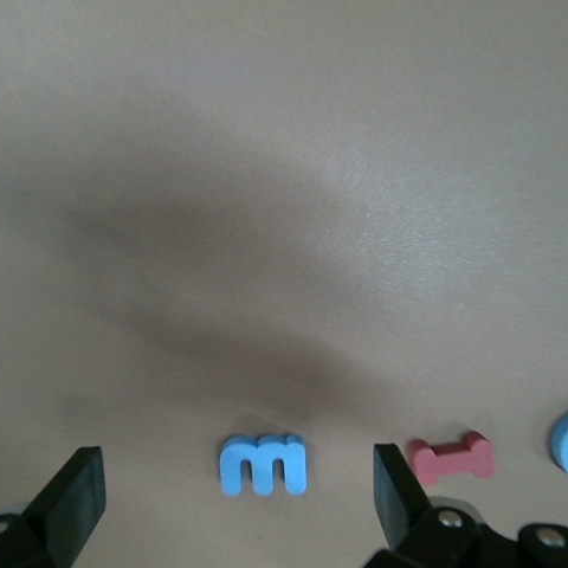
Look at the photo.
- Compute the depth of the blue letter at pixel [260, 452] in camera coordinates. I need it in cm. No need to be exact.
= 19
